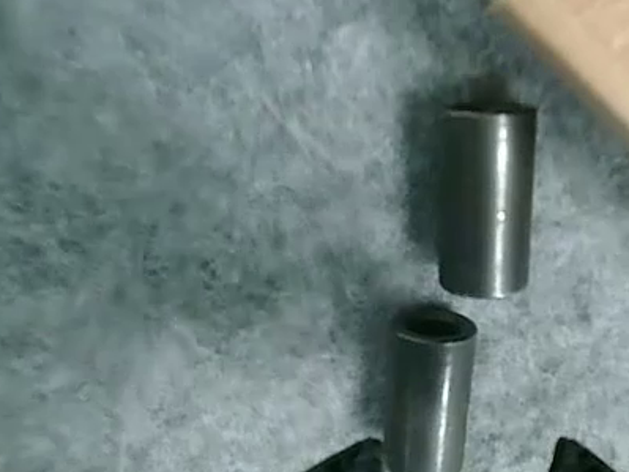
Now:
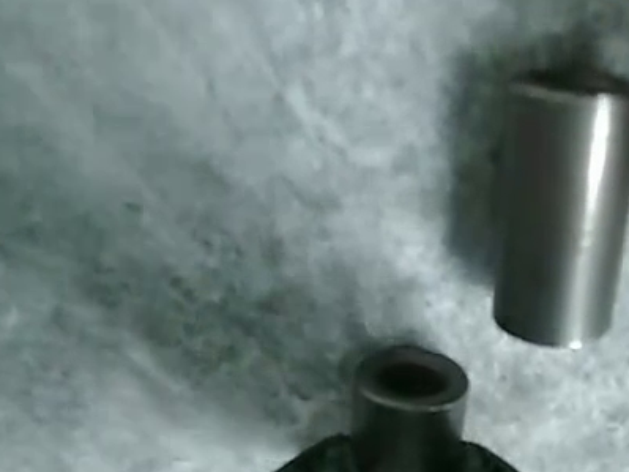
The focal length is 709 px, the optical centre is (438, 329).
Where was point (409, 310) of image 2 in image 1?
[380, 283]
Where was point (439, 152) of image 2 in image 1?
[397, 164]
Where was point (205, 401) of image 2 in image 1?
[227, 363]
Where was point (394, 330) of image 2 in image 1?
[369, 298]
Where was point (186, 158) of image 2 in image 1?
[213, 172]
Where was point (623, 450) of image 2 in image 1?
[556, 396]
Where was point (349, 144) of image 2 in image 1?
[334, 161]
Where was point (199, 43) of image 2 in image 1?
[223, 89]
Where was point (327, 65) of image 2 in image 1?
[313, 101]
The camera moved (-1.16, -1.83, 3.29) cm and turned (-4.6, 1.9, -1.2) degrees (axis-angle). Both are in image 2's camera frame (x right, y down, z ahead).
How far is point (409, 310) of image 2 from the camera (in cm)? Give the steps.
Match in image 1: (380, 283)
Lens distortion: small
With the camera's turn undone = (380, 283) rotated by (4.6, -1.9, 1.2) degrees = (357, 224)
Shift in y = 224 − 310 = -86 px
Pixels from centre = 224 − 329 = -105 px
Depth = (focal length × move down − pixels from centre × move ahead) ÷ shift = (709 × (-1.83) − (-105) × 3.29) ÷ (-86) = (-1297.47 − (-345.45)) ÷ (-86) = -952.02 ÷ (-86) = 11.1 cm
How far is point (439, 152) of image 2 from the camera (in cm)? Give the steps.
Match in image 1: (397, 164)
Lens distortion: small
With the camera's turn undone = (397, 164) rotated by (4.6, -1.9, 1.2) degrees = (376, 101)
Shift in x = 376 − 439 = -63 px
Pixels from centre = 376 − 438 = -62 px
Depth = (focal length × move right − pixels from centre × move ahead) ÷ shift = (709 × (-1.16) − (-62) × 3.29) ÷ (-63) = (-822.44 − (-203.98)) ÷ (-63) = -618.46 ÷ (-63) = 9.8 cm
